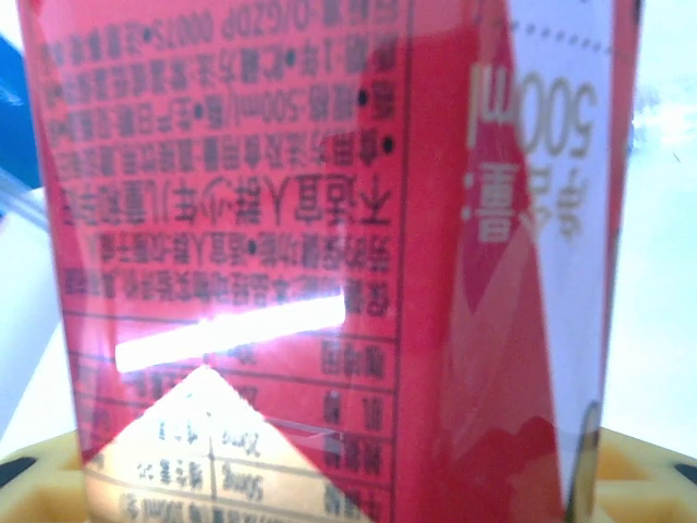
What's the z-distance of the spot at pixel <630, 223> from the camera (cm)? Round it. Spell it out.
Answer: Thirty-nine centimetres.
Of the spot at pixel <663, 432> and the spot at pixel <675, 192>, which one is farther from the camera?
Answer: The spot at pixel <675, 192>.
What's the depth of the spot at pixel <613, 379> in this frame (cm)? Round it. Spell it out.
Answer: Thirty-three centimetres.
